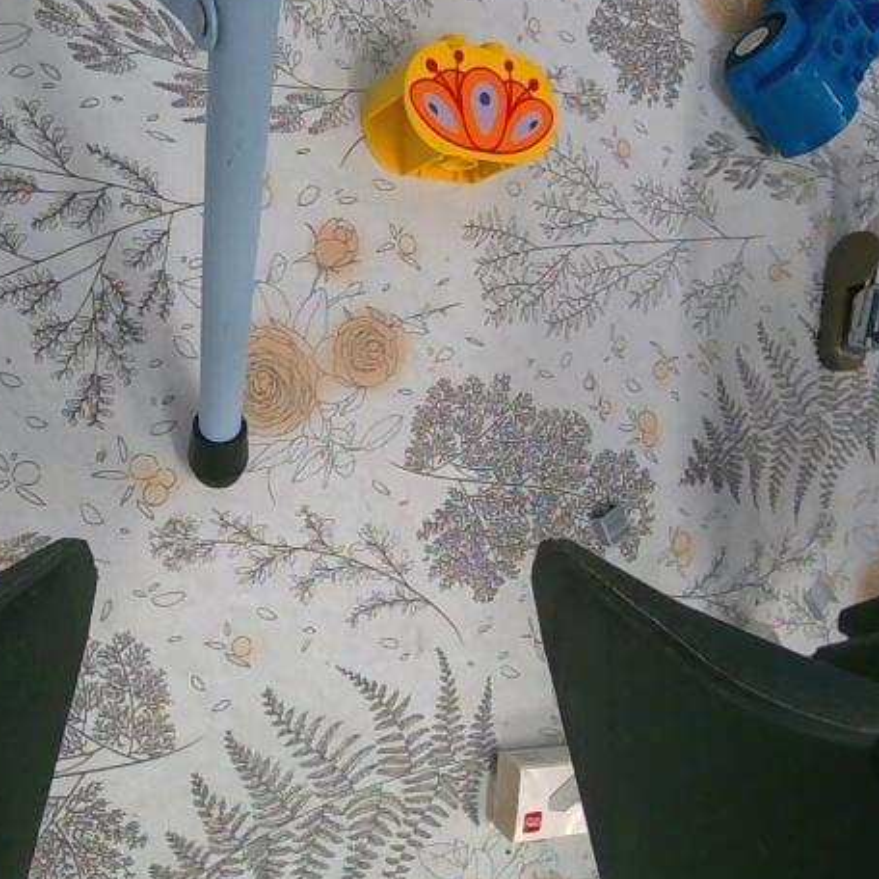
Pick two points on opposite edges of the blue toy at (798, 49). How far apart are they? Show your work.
True span ≈ 5.1 cm
Opposite edges: (758, 25), (859, 86)
Span in pixels = sqrt((859 - 758)^2 + (86 - 25)^2) = 118 px
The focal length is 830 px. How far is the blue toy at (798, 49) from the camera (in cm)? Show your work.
Distance = focal length * true span / span in pixels = 830 * 5.1 / 118 = 35.9 cm
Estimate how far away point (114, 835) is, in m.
0.28
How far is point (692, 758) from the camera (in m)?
0.09
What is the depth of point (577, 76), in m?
0.34
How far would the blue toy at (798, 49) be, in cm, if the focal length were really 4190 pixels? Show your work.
Distance = focal length * true span / span in pixels = 4190 * 5.1 / 118 = 181.1 cm
